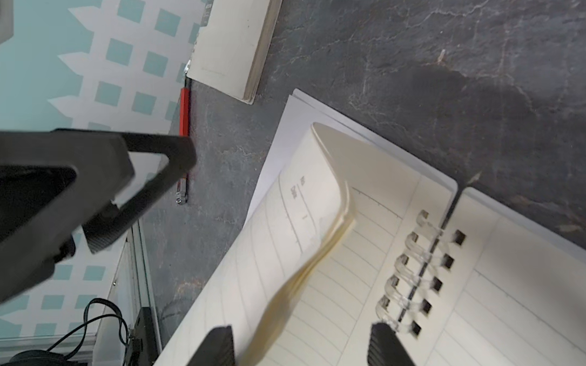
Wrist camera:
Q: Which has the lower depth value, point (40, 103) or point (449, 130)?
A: Point (449, 130)
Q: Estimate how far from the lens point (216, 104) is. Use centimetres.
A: 39.2 centimetres
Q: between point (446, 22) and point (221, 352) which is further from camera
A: Point (446, 22)
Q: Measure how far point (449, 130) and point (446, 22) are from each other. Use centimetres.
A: 4.8 centimetres
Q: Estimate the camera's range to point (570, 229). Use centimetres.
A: 11.1 centimetres
